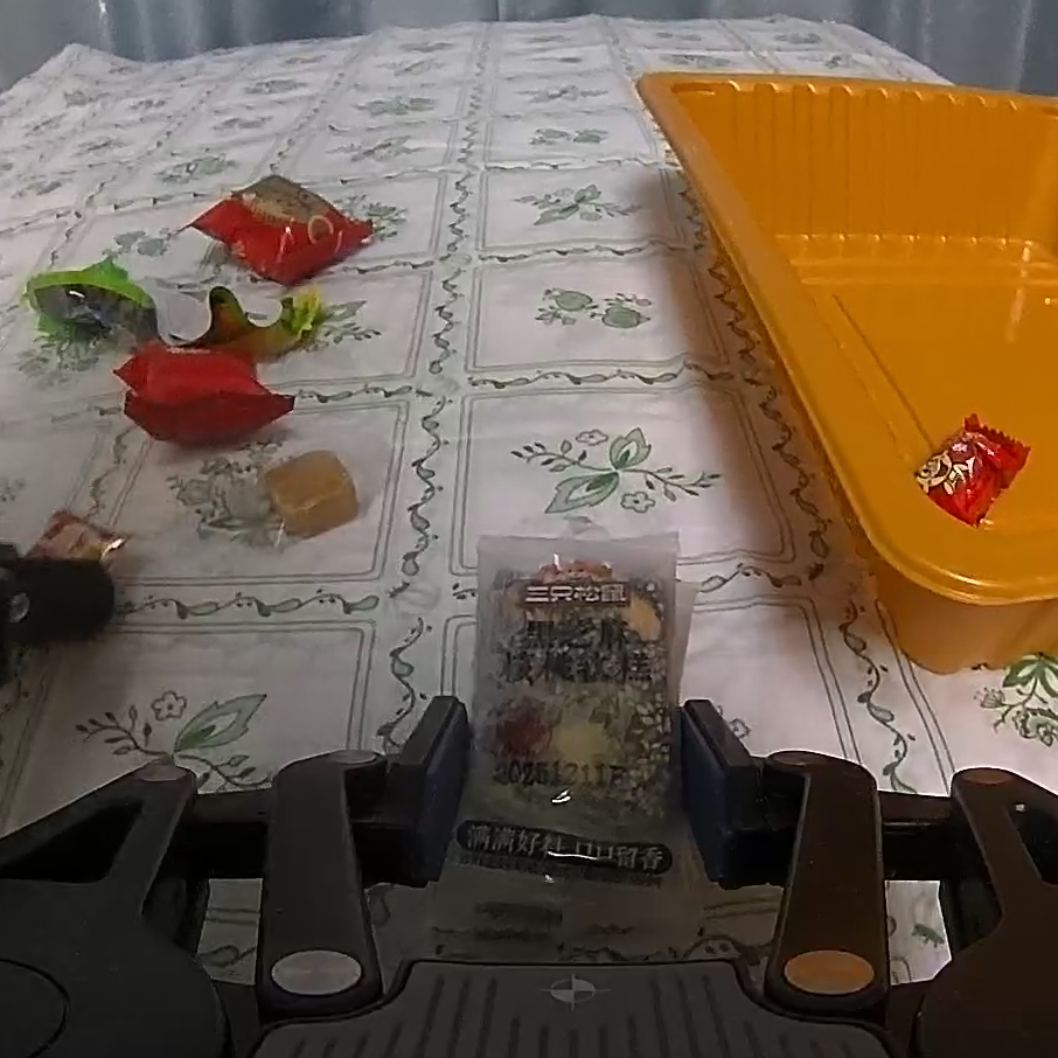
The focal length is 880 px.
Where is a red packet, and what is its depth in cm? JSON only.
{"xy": [979, 459], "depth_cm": 20.8}
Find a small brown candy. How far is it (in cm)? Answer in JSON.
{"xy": [311, 491], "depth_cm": 21.7}
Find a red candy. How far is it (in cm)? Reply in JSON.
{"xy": [278, 228], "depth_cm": 31.5}
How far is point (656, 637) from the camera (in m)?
0.148
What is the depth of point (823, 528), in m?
0.217
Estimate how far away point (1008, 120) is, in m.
0.319
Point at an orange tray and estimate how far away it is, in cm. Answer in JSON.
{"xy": [933, 253], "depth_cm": 33.3}
